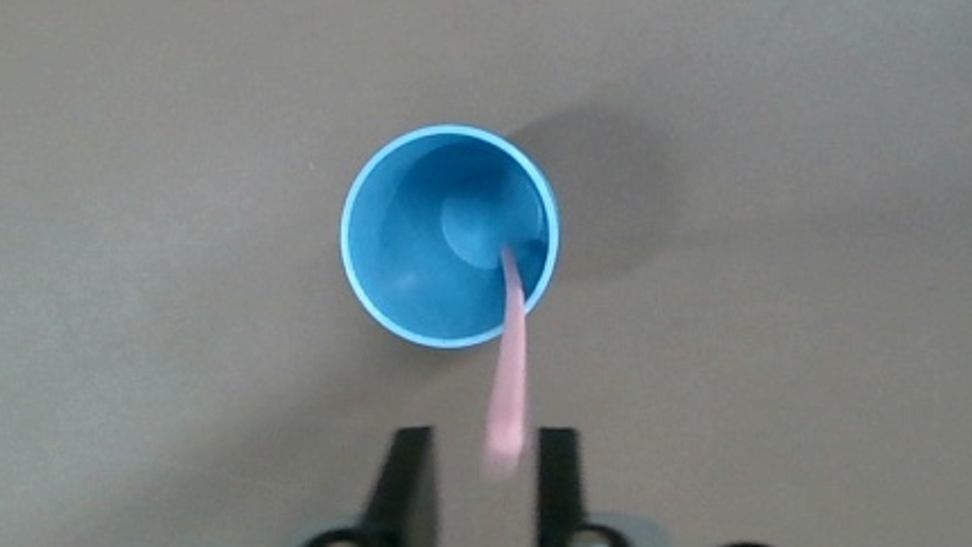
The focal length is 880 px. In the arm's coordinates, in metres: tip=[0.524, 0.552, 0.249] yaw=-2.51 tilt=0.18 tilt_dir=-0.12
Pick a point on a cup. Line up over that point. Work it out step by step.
Cup: pixel (405, 247)
Where the gripper would land: (528, 394)
Gap right in the image ~ -0.072 m
Gap up in the image ~ 0.024 m
Image right, in the arm's axes = (cos(yaw), sin(yaw)) = (cos(-2.51), sin(-2.51)) = (-0.807, -0.590)
Image up, in the arm's axes = (-sin(yaw), cos(yaw)) = (0.590, -0.807)
Move = gap right * image right + gap up * image up = -0.072 * (-0.807, -0.590) + 0.024 * (0.590, -0.807) = (0.072, 0.023) m
Goal = tip + move = (0.524, 0.552) + (0.072, 0.023) = (0.596, 0.575) m
Length of the move = sqrt(0.072**2 + 0.023**2) = 0.076 m
Already lined up (within 0.02 m)? 0.076 >= 0.02, so no
